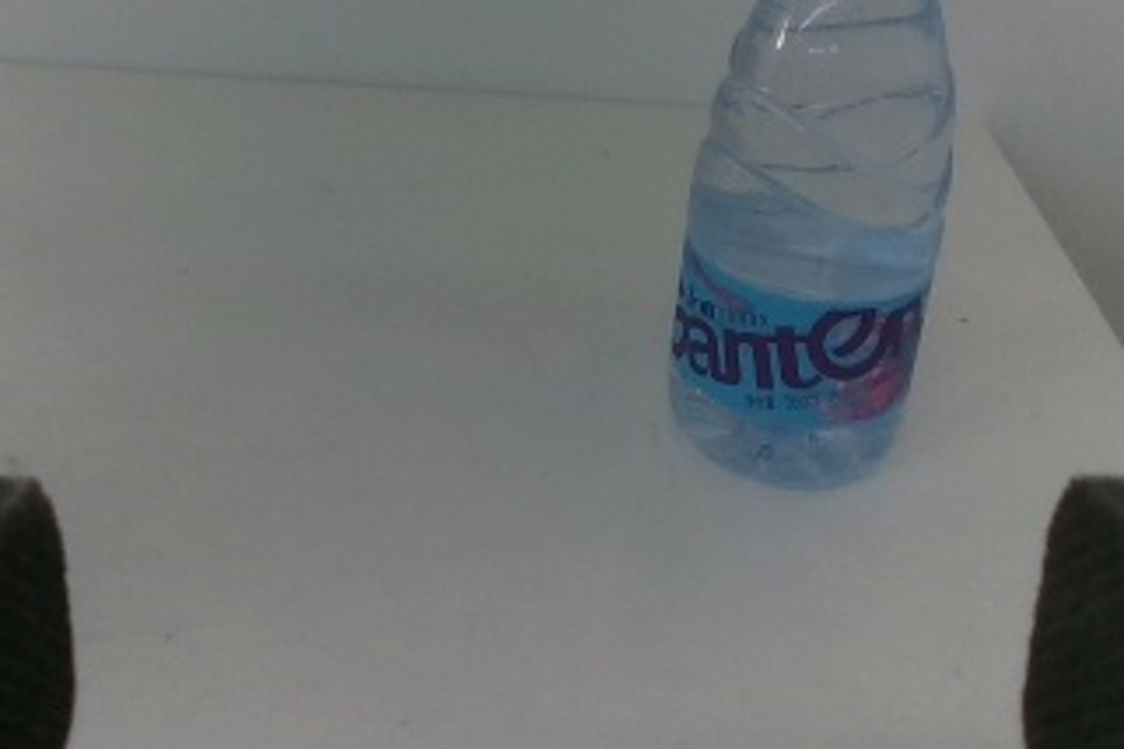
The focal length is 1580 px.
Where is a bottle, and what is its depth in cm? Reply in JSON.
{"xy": [824, 162], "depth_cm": 37.1}
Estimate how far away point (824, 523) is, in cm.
40.3
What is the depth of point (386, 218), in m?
0.533
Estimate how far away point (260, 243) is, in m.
0.511
